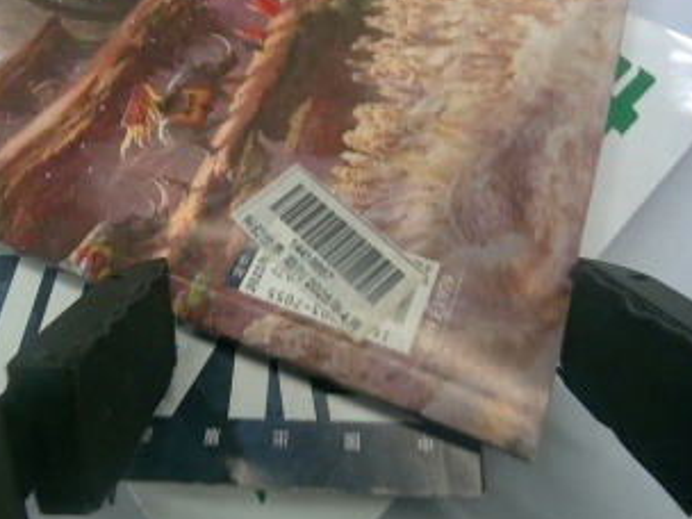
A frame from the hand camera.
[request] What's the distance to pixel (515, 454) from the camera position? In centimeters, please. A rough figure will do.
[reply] around 8 centimeters
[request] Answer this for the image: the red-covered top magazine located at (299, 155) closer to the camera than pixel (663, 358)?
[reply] no
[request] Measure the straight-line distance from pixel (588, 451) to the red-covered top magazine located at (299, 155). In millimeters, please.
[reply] around 91 millimeters
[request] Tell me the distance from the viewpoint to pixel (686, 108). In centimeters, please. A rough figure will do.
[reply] around 13 centimeters
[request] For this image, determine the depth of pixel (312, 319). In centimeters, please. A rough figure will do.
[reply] around 9 centimeters
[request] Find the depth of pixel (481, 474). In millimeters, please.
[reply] around 89 millimeters
